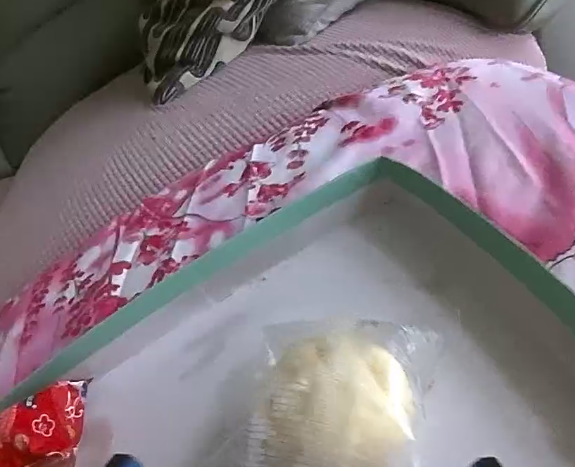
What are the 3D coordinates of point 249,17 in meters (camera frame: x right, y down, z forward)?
(-0.044, -0.253, 0.456)

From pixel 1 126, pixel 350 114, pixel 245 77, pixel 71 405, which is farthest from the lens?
pixel 1 126

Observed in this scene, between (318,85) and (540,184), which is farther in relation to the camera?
(318,85)

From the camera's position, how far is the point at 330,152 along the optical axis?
1.012ft

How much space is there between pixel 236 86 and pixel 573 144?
330 millimetres

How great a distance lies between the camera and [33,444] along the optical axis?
0.511 feet

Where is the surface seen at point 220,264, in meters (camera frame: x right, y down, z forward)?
(-0.035, 0.016, 0.228)

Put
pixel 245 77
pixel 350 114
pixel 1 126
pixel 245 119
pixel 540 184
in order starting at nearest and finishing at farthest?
1. pixel 540 184
2. pixel 350 114
3. pixel 245 119
4. pixel 245 77
5. pixel 1 126

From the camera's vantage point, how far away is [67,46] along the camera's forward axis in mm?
762

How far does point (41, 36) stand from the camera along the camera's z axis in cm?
75.8

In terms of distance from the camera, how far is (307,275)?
22.8 centimetres

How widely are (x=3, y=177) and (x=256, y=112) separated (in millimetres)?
734

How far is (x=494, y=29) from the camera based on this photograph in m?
0.446

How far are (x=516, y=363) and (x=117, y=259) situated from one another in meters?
0.266

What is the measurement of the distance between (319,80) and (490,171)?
0.230 meters

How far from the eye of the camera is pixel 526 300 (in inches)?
6.33

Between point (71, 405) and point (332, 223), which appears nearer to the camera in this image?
point (71, 405)

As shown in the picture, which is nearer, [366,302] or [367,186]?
[366,302]

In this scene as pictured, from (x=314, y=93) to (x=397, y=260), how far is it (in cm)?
24.5

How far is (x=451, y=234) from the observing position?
0.658ft

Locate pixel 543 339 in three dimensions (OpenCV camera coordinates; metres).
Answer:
(0.104, 0.038, 0.150)

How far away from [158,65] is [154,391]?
41.0cm

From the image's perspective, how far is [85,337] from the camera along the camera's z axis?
0.707ft
